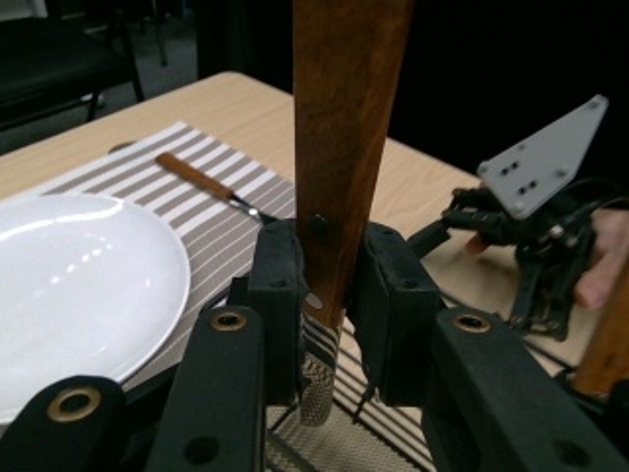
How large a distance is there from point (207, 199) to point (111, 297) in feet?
0.454

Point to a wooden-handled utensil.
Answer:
[344,148]

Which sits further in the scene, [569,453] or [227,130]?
[227,130]

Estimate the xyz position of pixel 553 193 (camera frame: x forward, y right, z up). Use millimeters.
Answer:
(269, 146, 26)

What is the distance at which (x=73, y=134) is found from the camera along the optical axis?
458 mm

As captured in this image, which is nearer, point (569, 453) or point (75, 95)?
point (569, 453)

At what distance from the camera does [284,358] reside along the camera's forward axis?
77 mm

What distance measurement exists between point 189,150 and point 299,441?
327 mm

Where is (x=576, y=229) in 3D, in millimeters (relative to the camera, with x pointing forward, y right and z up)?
(284, 169, 4)

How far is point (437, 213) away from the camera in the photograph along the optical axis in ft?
1.464

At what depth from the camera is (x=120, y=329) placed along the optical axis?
288mm

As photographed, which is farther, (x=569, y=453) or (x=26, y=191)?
(x=26, y=191)

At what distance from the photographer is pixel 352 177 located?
0.076 m

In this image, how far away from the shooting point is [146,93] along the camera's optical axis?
1829mm

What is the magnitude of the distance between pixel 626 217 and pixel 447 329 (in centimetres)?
31.1

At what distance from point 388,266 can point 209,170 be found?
0.388 metres

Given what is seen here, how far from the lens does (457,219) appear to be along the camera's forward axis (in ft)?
1.192

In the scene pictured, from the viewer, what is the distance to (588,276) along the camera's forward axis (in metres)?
0.294
